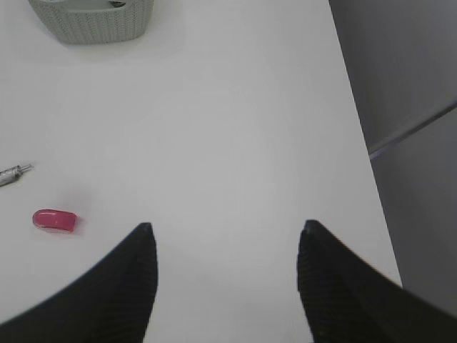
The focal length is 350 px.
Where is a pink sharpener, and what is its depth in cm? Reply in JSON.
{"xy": [45, 218], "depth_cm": 35.7}
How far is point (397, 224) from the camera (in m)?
0.705
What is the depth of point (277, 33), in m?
0.539
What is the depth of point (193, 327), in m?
0.382
